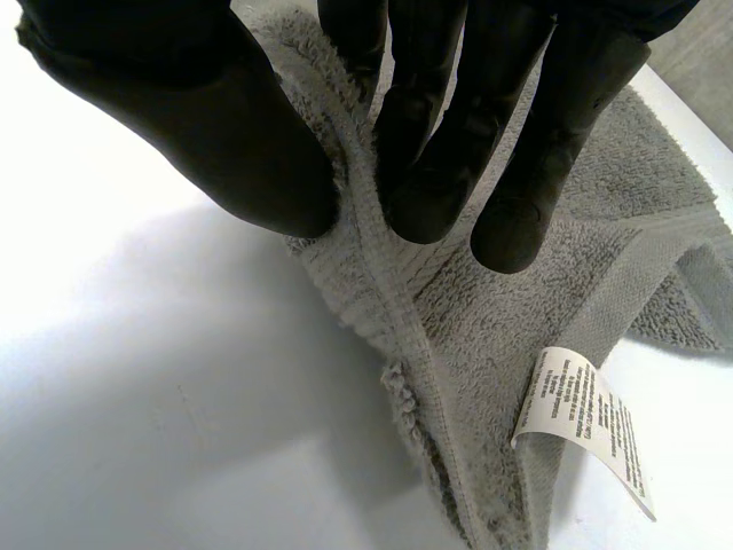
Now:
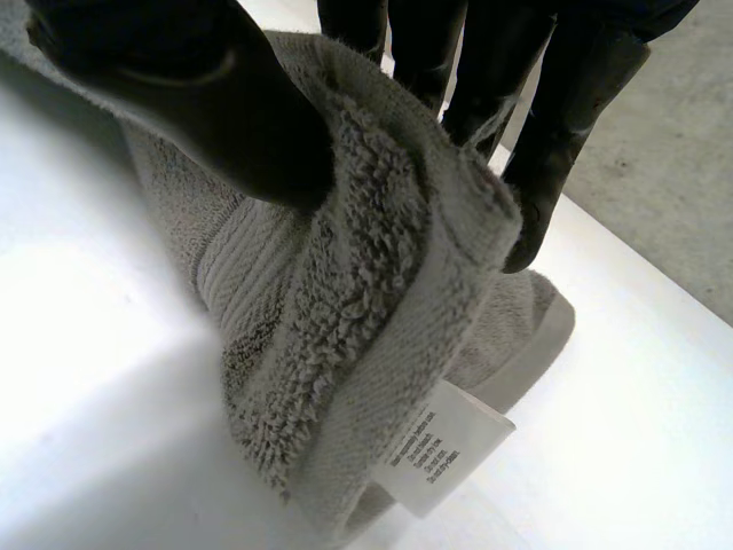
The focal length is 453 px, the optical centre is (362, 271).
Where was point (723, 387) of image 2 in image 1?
out of view
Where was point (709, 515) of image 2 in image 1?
out of view
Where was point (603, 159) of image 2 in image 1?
out of view
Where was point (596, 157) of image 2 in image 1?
out of view
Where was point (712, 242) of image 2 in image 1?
out of view
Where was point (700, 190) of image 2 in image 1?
out of view
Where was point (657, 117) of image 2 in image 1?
out of view
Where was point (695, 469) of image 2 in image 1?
out of view
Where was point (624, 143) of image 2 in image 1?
out of view
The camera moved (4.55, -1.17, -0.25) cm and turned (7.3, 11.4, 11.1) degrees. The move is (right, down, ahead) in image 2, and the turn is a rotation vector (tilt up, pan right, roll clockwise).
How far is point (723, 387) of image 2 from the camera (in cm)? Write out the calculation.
Same point in image 1: out of view, so can't triangulate
Depth by eye ≈ 40.3 cm
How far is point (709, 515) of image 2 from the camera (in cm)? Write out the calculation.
Same point in image 1: out of view, so can't triangulate
Depth by eye ≈ 26.2 cm
